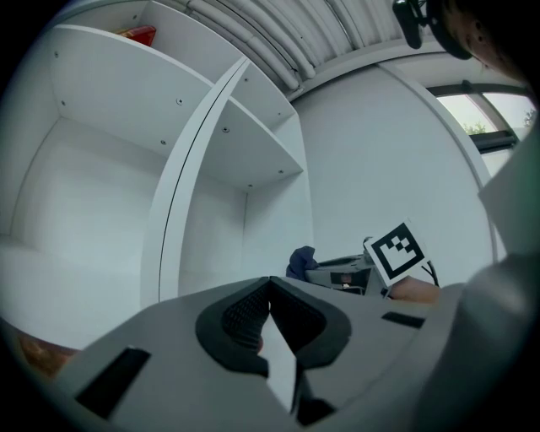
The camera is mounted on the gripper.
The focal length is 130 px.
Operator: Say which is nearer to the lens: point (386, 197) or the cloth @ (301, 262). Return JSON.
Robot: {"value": "cloth @ (301, 262)"}
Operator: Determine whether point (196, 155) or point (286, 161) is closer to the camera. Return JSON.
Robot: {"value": "point (196, 155)"}
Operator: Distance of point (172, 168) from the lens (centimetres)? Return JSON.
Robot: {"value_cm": 9.4}
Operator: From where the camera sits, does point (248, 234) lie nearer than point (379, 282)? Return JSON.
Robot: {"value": false}
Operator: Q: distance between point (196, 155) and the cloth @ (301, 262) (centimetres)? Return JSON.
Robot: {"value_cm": 22.9}
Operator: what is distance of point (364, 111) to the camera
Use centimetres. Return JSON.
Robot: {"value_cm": 57.8}
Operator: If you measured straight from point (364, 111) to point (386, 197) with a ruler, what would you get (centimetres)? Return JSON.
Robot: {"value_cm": 61.7}
